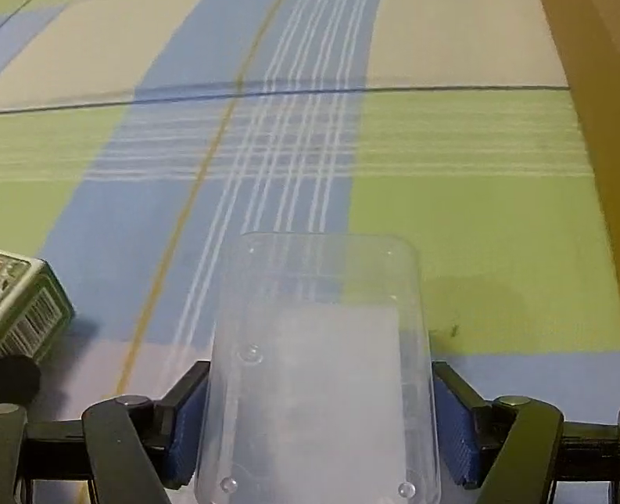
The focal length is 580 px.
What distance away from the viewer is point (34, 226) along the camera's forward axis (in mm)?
277

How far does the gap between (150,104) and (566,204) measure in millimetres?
242

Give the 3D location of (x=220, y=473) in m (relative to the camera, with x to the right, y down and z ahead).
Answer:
(-0.018, 0.046, 0.114)

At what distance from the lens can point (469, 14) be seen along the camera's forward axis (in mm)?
369

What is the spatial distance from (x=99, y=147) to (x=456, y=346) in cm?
22.5

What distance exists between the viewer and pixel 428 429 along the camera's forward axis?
119mm

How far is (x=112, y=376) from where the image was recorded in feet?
0.688

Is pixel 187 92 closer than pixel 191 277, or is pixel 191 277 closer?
pixel 191 277

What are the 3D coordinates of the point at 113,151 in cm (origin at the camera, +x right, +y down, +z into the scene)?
(-10.9, -5.5, 31.1)

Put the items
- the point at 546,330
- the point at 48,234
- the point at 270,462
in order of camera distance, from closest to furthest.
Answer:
the point at 270,462, the point at 546,330, the point at 48,234

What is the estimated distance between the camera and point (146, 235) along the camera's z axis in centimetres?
26.2

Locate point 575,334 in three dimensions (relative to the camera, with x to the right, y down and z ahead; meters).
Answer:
(0.096, 0.030, 0.197)

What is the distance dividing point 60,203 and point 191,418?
0.209 meters

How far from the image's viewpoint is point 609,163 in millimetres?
219

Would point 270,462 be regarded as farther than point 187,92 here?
No

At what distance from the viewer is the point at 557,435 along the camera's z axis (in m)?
0.083

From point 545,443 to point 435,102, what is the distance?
0.820 feet

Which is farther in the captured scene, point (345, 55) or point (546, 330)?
point (345, 55)

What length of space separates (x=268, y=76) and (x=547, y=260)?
201 millimetres

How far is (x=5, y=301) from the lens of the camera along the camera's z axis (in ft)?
0.612

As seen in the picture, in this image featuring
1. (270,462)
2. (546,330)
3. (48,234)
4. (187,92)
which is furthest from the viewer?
(187,92)

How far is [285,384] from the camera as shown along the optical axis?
12.8 centimetres
